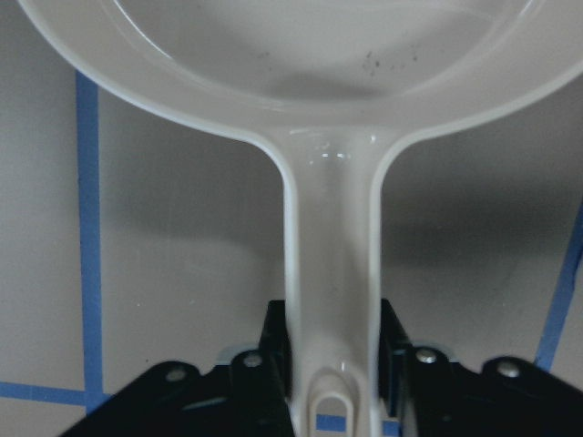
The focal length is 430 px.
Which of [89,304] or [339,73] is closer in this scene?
[339,73]

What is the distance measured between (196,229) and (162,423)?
5.04 inches

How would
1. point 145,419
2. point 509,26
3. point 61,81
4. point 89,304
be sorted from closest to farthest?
point 145,419
point 509,26
point 61,81
point 89,304

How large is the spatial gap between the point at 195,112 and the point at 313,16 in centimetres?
6.3

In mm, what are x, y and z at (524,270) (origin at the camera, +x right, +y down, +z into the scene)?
(112, 27, 211)

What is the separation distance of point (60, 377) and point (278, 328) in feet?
0.539

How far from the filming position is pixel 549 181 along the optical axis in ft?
0.655

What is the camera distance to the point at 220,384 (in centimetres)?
9.6

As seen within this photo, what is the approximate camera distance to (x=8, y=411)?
0.766 feet

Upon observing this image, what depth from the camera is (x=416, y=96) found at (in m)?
0.169

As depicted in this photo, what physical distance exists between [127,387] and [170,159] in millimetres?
125

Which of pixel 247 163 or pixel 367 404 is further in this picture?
pixel 247 163

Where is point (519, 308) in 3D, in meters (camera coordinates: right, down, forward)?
(0.112, 0.046, 0.217)

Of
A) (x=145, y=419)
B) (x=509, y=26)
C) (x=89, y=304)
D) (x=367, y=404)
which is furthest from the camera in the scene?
(x=89, y=304)

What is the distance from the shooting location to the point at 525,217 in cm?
20.4

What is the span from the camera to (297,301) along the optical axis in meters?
0.143

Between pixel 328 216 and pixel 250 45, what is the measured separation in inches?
3.12

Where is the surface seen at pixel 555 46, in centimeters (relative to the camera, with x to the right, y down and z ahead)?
(9.0, -6.0, 14.9)

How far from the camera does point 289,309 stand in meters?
0.141

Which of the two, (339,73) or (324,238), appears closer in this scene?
(324,238)

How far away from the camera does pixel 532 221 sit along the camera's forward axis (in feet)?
0.672

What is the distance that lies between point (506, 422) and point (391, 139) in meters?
0.087

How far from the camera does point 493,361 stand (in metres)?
0.101
